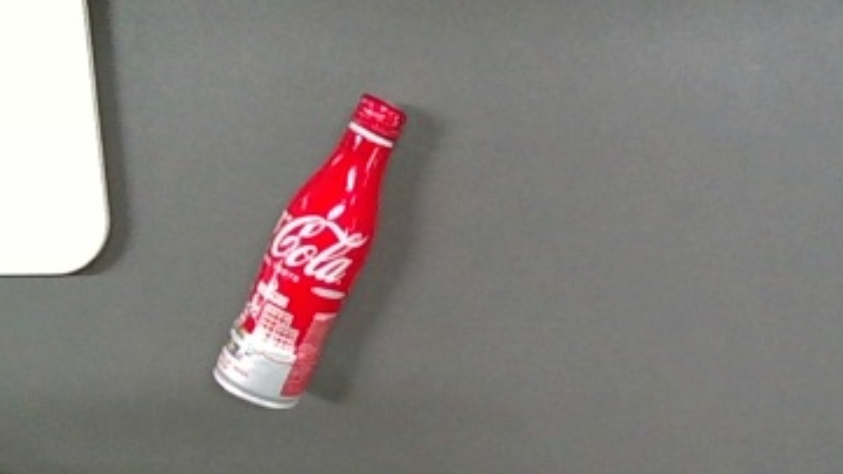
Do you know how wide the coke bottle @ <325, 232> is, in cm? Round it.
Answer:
5 cm wide.
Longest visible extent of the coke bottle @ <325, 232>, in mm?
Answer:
It's about 187 mm long.
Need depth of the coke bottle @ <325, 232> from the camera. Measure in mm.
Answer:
It's roughly 499 mm from the lens.
